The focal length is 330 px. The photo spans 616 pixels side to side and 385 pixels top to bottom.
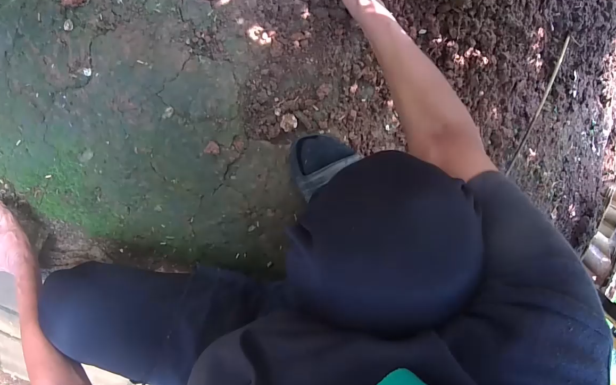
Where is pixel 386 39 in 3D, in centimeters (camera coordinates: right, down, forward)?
(9.2, -17.8, 34.3)

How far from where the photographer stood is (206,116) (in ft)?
1.402

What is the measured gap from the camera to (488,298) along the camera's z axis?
0.498ft

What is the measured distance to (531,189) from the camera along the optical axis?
2.862ft

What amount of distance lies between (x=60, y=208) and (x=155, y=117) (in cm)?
22.4

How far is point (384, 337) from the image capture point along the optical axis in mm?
168

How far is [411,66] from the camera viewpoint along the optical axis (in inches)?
12.90

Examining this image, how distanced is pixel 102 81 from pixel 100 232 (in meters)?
0.242

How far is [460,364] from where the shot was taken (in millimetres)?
130

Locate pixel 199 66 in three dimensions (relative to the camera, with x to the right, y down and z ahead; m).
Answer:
(-0.147, -0.172, 0.406)

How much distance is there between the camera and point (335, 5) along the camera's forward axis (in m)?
0.444

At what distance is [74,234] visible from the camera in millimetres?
432

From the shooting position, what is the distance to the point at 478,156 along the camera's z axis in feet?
0.807

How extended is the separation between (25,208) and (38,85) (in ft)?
0.682

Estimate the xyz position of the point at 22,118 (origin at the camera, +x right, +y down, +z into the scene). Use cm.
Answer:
(-40.0, -10.4, 31.7)
